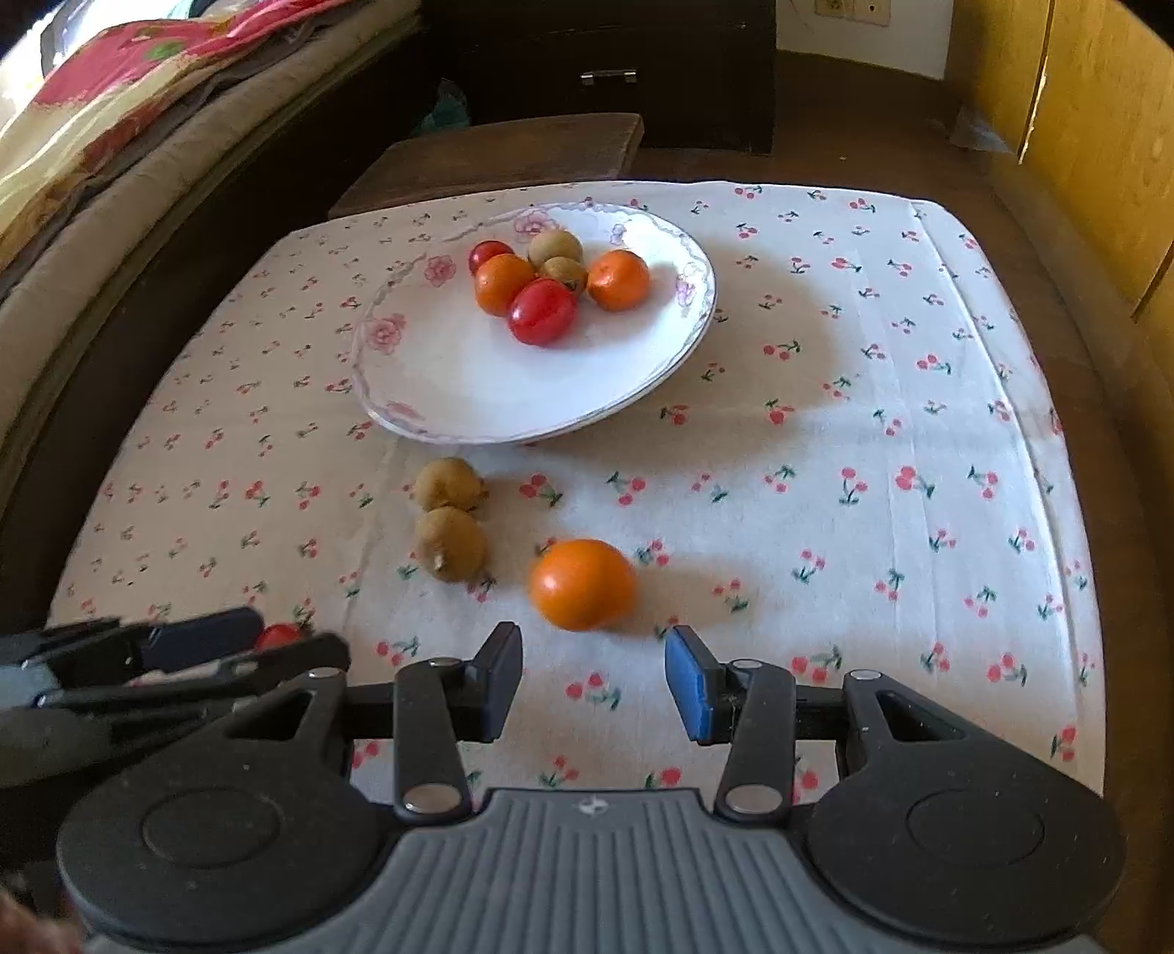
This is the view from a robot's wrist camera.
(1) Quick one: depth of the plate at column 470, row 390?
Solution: Maybe 26 cm.
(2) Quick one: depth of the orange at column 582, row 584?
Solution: Maybe 18 cm.
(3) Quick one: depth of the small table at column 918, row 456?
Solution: Maybe 21 cm.
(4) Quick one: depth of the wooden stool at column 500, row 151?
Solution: Maybe 42 cm.
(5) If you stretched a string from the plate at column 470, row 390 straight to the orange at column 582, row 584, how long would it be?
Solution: I'd say 13 cm.
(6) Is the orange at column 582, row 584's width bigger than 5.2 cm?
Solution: No.
